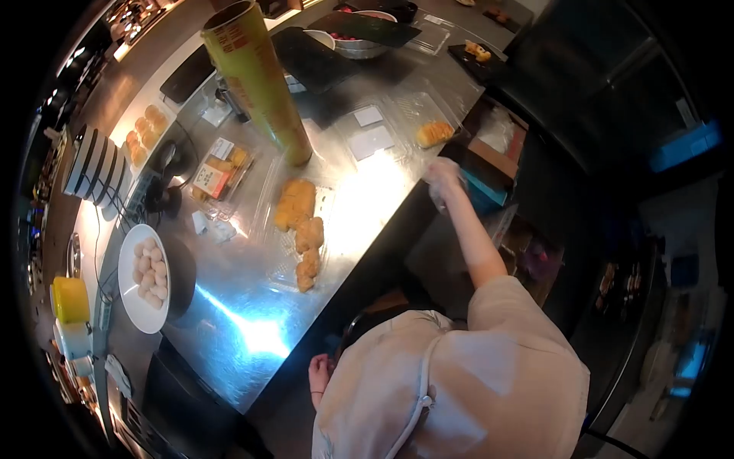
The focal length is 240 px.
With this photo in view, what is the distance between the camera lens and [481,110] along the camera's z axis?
109.0 cm

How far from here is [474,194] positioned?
1.360 m

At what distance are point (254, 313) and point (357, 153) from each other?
52.2cm

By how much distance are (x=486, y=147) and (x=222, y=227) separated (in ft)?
3.928

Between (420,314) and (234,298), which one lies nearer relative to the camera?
(420,314)

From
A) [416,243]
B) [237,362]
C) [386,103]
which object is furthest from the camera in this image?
[416,243]

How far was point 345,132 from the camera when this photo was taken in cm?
63.7

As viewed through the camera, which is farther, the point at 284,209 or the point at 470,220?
the point at 284,209

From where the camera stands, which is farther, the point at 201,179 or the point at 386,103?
the point at 386,103

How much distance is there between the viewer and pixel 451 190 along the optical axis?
1.491ft

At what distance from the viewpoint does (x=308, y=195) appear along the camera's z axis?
56.8 cm

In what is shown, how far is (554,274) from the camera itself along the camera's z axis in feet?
3.572

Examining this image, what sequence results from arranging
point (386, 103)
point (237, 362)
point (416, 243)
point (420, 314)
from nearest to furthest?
1. point (420, 314)
2. point (237, 362)
3. point (386, 103)
4. point (416, 243)

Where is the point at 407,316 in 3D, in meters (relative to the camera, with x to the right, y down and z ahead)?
(0.058, 0.164, 0.423)

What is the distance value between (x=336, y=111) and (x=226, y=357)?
0.807m

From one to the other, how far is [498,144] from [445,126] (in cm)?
65.8

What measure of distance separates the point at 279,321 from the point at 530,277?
4.216 feet

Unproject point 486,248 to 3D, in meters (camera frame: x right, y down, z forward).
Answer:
(0.201, 0.034, 0.400)

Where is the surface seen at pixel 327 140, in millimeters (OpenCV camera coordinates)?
(-140, -255, 631)

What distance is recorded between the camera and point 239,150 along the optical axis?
0.573m

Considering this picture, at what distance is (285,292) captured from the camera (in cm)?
54.6

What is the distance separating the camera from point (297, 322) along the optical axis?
54.6 centimetres

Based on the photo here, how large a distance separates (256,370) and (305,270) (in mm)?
346
